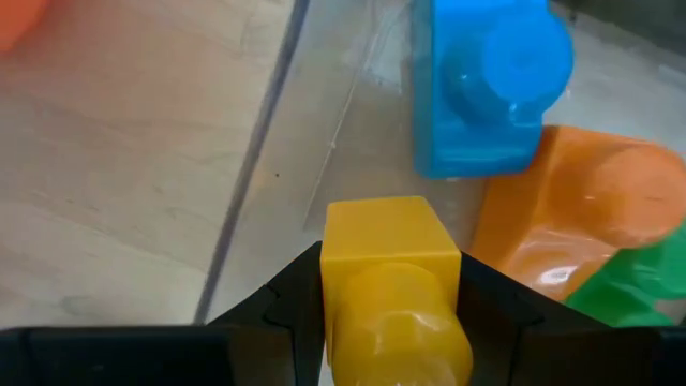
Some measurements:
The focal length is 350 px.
[INFO] front-most of the spot at (289, 292), the spot at (71, 271): The spot at (289, 292)
[INFO] depth to the spot at (19, 221): 15.4 cm
[INFO] depth of the spot at (288, 82): 13.7 cm
